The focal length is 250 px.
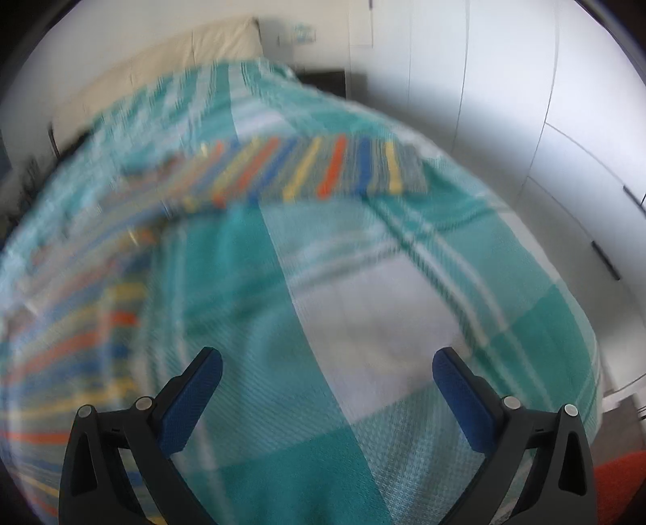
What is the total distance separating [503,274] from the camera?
14.1 cm

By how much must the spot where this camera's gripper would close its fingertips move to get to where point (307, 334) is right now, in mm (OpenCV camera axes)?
(-11, -6, 1)

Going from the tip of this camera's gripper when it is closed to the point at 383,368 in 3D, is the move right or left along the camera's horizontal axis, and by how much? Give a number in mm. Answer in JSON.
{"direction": "right", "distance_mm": 28}

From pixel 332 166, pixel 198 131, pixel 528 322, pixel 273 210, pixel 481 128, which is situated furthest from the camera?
pixel 481 128

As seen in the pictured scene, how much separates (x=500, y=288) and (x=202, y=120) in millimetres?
602

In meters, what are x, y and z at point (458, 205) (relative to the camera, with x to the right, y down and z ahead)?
(0.112, -0.062, 0.184)

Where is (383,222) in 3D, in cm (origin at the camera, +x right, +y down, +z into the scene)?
(4.2, -4.0, 17.4)

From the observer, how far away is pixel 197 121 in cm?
42.4

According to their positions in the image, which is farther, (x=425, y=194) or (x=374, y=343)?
(x=425, y=194)

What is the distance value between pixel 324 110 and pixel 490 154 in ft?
2.602

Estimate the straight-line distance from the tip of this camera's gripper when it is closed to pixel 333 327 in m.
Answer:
0.010

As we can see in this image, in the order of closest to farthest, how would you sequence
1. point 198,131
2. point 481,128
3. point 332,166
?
point 332,166 → point 198,131 → point 481,128

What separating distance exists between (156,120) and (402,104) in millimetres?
1239

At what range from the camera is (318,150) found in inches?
9.50

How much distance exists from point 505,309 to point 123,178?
497mm

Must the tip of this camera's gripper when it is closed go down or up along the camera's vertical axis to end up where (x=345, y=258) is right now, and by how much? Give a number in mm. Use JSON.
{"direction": "up", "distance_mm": 48}

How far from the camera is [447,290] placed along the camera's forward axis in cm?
13.8

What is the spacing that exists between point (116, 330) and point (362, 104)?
1.874m

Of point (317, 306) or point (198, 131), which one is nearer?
point (317, 306)

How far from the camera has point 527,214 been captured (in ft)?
2.229

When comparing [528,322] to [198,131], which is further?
[198,131]

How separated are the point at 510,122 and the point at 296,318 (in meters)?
0.974

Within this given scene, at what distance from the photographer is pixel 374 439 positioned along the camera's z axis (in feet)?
0.313

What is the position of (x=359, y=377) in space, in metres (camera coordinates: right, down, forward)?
(0.017, 0.049, 0.115)

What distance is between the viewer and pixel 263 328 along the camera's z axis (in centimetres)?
13.4

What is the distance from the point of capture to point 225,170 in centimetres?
23.9

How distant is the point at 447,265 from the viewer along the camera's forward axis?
0.486 feet
